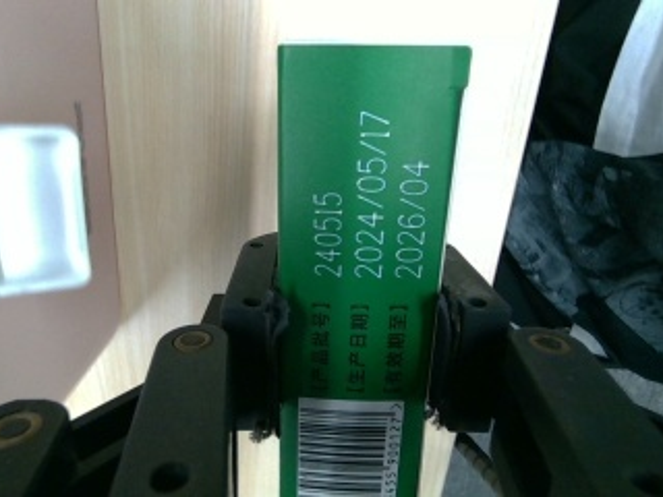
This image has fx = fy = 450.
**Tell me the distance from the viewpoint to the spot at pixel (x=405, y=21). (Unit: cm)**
20.6 cm

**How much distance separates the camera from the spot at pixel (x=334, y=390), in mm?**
84 mm

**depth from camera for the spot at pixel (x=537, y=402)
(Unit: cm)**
6.3 cm

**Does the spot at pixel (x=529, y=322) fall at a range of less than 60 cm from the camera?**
yes

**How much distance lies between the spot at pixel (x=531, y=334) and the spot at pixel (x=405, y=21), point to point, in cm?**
17.5 cm

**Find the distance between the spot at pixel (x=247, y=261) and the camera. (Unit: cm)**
9.3 cm

